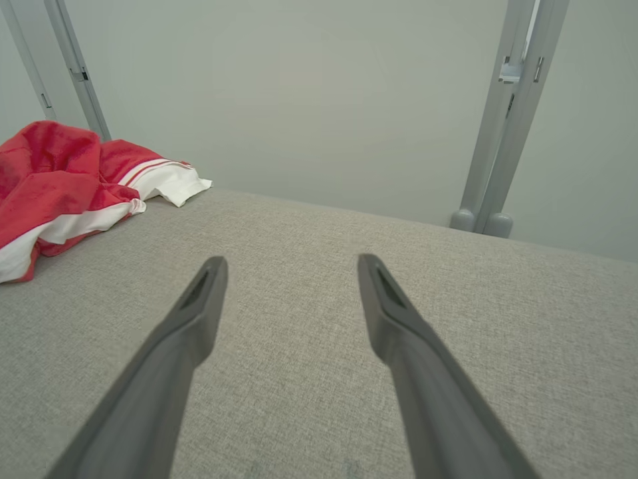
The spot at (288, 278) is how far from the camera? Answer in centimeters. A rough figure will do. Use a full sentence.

The distance from the camera to the spot at (288, 278) is 27 cm.

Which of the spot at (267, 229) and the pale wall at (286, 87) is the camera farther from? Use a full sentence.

Of the spot at (267, 229) and the pale wall at (286, 87), the one farther from the camera is the pale wall at (286, 87).

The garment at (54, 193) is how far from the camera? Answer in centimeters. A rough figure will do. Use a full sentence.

From where the picture was taken, the garment at (54, 193) is about 29 cm away.

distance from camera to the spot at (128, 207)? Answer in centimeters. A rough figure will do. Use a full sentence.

Seen from the camera, the spot at (128, 207) lies at a depth of 36 cm.

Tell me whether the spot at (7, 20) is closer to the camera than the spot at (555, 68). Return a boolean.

false

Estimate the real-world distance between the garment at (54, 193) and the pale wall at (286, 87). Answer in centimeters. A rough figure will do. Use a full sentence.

The estimated distance from the pale wall at (286, 87) to the garment at (54, 193) is 45 cm.

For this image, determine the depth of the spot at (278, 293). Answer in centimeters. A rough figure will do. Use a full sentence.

Judging by eye, the spot at (278, 293) is 25 cm from the camera.

